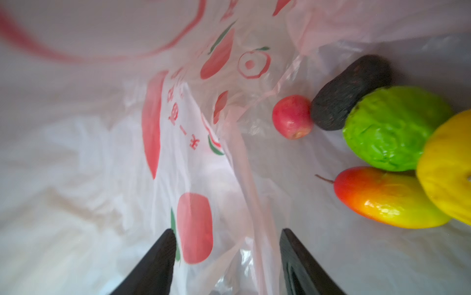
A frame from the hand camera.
In the end effector's own frame, reaching the dark avocado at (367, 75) takes a move of 13.1 centimeters to the right, 7.1 centimeters up and 10.2 centimeters forward.
Compared with the jaws, the orange-red fruit at (293, 123) is off to the right.
Taken left-right from the claw, the mango at (385, 196) is located 13.8 centimeters to the right.
Only counting the approach direction, the mango at (385, 196) is forward of the fingertip plane by 4.6 centimeters.
Projected onto the approach axis, the distance from the fingertips to the green fruit at (391, 123) comes to 5.8 centimeters.
The remaining forward travel before the fingers are even with the orange-red fruit at (293, 123) is 15.6 centimeters.
Lining my fingers up with the green fruit at (391, 123) takes a sideways move of 12.8 centimeters to the right.
